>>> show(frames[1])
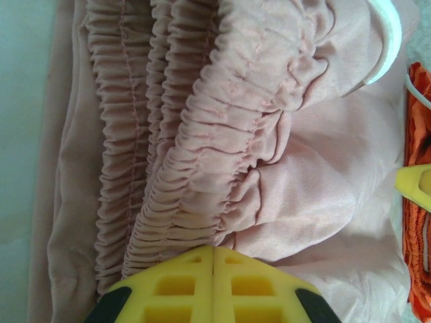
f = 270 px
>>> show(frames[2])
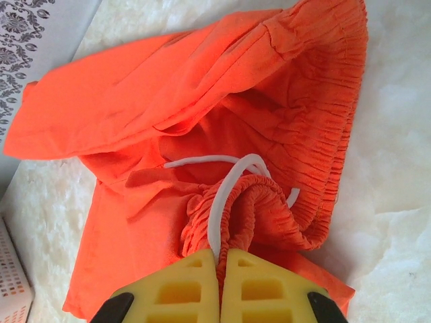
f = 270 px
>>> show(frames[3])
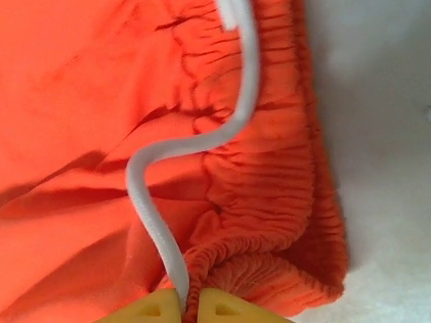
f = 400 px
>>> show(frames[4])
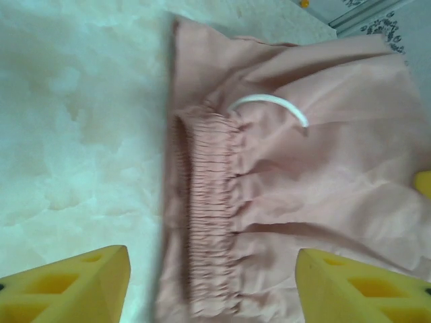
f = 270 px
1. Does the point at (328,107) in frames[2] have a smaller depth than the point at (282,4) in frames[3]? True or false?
false
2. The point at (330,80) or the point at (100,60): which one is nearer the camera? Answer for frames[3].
point at (330,80)
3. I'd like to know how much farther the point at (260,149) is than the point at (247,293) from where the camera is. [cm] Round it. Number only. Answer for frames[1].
2
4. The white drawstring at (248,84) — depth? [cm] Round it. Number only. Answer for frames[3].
13
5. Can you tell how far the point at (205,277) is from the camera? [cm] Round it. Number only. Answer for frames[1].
7
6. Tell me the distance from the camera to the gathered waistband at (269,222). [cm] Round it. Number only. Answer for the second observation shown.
14
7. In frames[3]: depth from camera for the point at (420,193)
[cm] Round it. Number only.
12
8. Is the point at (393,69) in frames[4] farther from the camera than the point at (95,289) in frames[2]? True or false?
false
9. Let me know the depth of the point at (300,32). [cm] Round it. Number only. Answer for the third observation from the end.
13
